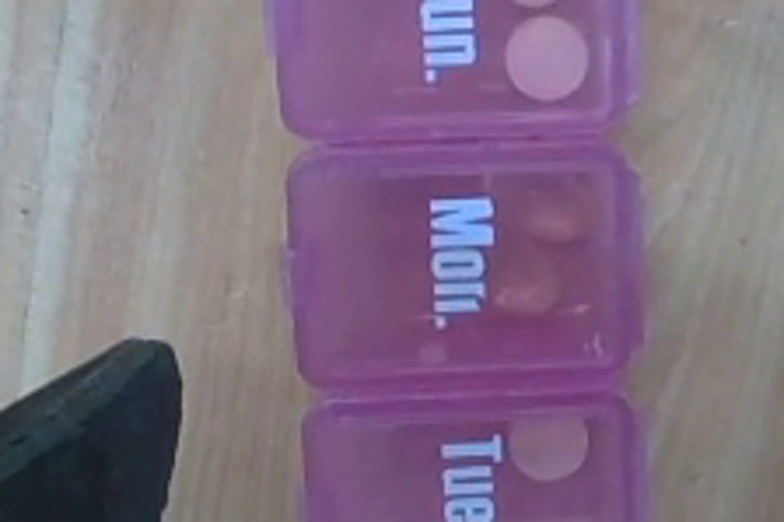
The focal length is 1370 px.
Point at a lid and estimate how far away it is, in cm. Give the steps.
Pixel: (449, 506)
Edges: (305, 518), (644, 501)
Apparent size = √((644 − 305)² + (518 − 501)²) = 339 px
True size ≈ 3.9 cm
Distance from the camera = focal length × true size / apparent size = 1370 × 3.9 / 339 = 15.8 cm
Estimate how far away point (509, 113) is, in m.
0.150
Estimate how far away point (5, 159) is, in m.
0.170
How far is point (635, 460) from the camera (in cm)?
15.9
